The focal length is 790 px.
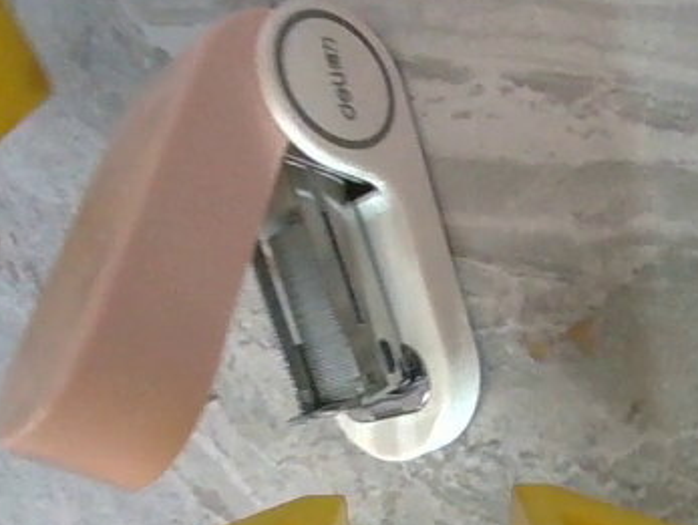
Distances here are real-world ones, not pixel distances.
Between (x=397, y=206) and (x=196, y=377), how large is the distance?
40 millimetres

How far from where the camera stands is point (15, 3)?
0.220 m

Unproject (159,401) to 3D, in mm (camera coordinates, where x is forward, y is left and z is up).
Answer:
(83, 19, -14)

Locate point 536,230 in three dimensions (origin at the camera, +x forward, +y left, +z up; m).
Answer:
(0.104, -0.025, 0.004)

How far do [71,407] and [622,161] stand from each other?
0.221ft

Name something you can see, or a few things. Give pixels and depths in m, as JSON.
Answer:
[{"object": "stapler", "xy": [349, 260], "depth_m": 0.111}, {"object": "ribbed grey strip", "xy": [314, 294], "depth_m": 0.111}]

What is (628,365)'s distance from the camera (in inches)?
3.77

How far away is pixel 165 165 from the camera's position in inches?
3.61

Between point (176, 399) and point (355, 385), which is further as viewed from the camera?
point (355, 385)

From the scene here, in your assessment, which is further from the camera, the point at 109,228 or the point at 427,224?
the point at 427,224

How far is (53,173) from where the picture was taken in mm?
212

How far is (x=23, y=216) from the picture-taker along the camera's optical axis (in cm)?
22.8

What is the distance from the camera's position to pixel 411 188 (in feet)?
0.371

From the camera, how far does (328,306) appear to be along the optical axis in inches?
4.33

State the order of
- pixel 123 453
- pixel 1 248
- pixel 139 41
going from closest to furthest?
pixel 123 453 < pixel 139 41 < pixel 1 248

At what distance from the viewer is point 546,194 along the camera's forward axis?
0.102 meters

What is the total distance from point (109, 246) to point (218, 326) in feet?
0.048

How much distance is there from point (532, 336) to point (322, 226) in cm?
3.3
